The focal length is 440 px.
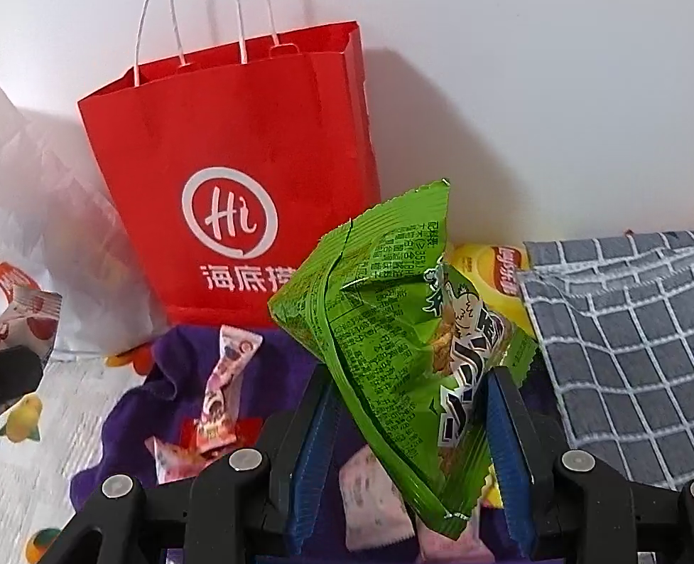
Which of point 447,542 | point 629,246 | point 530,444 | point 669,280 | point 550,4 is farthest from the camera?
point 629,246

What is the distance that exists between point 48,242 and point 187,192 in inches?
6.34

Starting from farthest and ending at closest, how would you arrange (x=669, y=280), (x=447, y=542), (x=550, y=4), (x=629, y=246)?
(x=629, y=246), (x=669, y=280), (x=550, y=4), (x=447, y=542)

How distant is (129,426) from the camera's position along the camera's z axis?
0.328m

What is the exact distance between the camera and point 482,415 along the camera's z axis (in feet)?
0.334

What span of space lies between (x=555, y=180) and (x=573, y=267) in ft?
0.300

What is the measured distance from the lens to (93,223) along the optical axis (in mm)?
389

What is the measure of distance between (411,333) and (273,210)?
246mm

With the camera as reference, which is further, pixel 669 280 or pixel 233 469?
pixel 669 280

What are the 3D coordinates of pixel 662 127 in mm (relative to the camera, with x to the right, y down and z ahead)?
(306, -153, 329)

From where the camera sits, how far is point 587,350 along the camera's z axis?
11.80 inches

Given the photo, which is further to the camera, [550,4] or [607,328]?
[607,328]

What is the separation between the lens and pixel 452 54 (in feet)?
1.074

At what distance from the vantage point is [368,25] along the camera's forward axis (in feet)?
1.050

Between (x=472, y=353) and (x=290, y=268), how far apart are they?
0.265 metres

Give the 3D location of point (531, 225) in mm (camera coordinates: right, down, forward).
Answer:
(191, -59, 423)

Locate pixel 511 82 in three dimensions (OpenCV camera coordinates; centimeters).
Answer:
(14.0, -17.6, 33.5)

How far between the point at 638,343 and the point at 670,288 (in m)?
0.069

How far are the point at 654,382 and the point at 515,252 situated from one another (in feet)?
0.624

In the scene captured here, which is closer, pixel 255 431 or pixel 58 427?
pixel 255 431

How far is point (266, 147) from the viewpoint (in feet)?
0.939

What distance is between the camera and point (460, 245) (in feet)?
1.417

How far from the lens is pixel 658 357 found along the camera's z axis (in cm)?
29.9
